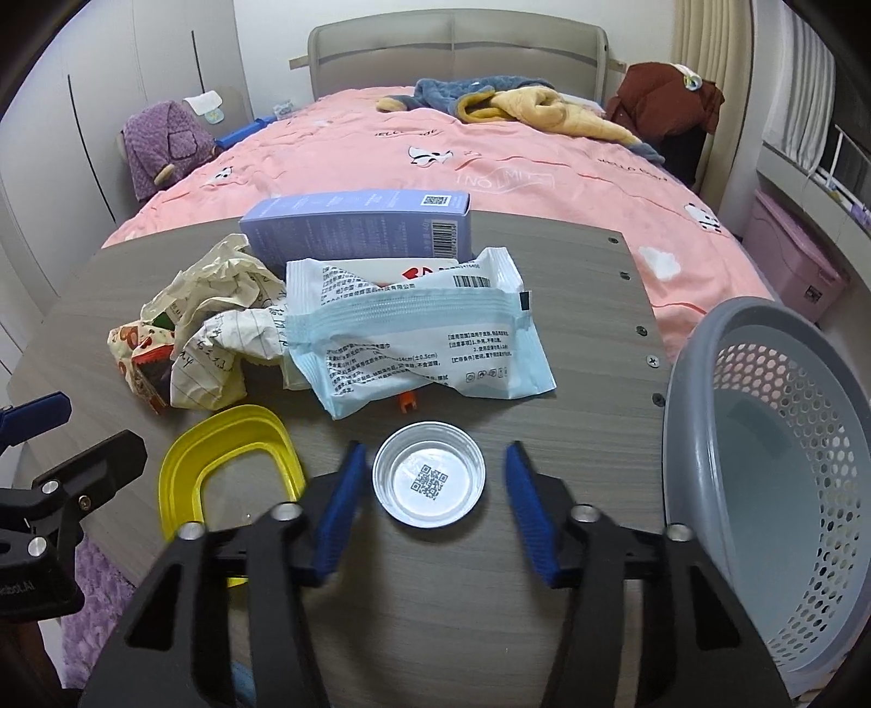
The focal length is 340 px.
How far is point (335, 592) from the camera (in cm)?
9.7
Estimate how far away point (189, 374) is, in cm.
11.9
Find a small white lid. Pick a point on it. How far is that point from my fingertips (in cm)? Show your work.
Where the fingertips would meet: pixel (438, 457), depth ≈ 12.9 cm
Small white lid: pixel (428, 470), depth ≈ 12.4 cm
Ahead = object depth - fingertip depth = 12.4 - 12.9 = -0.5 cm
Right of the fingertips ≈ -0.4 cm
Down from the fingertips ≈ 0.4 cm
Straight-line distance = √(ahead² + right² + down²) = √((-0.5)² + (-0.4)² + 0.4²) = 0.8 cm
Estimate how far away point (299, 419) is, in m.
0.141
